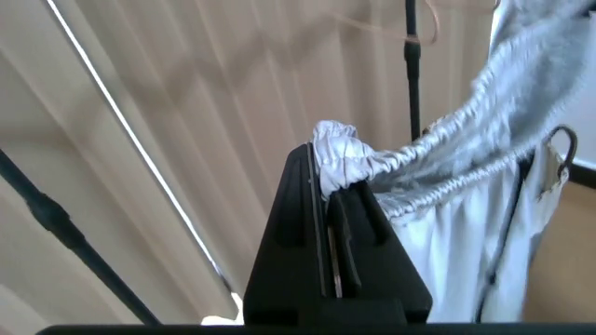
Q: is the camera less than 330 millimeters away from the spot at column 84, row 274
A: no
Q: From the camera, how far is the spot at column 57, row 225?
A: It's 427 millimeters away.
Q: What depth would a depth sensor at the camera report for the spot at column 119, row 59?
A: Roughly 617 millimeters.
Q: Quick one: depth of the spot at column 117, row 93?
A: I'd estimate 639 millimeters.
